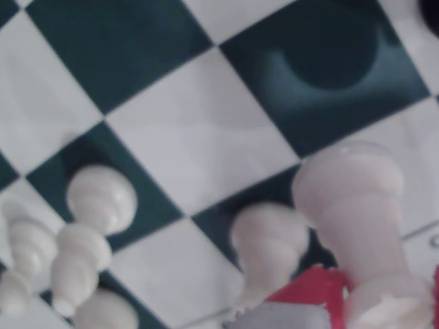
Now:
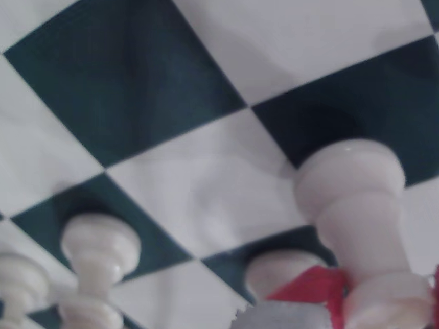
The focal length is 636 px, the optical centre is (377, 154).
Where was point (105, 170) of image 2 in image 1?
[104, 118]
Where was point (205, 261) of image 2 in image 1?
[194, 218]
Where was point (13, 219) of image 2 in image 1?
[28, 178]
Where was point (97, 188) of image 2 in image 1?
[98, 138]
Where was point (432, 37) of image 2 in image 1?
out of view
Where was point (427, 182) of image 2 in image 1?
[382, 121]
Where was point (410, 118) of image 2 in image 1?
[353, 51]
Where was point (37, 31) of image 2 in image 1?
out of view
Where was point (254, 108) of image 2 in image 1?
[221, 46]
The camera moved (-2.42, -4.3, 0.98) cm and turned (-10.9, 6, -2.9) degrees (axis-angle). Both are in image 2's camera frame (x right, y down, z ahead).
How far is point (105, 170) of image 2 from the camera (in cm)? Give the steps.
Same point in image 1: (104, 118)
Lens distortion: too large to triangulate
Estimated depth ≈ 12.3 cm
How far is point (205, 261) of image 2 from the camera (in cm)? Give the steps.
Same point in image 1: (194, 218)
Lens distortion: too large to triangulate
Estimated depth ≈ 15.0 cm
